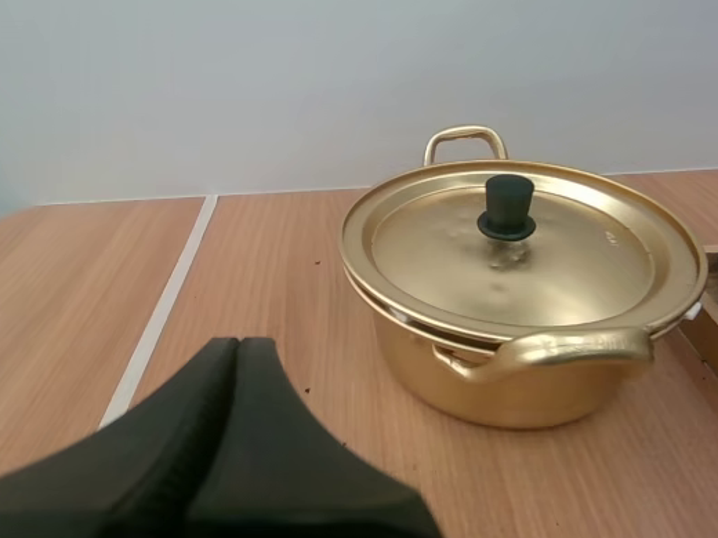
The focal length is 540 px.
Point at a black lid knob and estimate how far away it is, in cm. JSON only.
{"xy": [504, 221], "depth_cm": 26.2}
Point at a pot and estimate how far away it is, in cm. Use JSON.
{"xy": [524, 283], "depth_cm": 23.7}
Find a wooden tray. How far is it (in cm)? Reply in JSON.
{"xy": [707, 331], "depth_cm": 27.7}
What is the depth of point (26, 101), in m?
0.477
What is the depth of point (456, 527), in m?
0.220
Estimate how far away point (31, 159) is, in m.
0.509
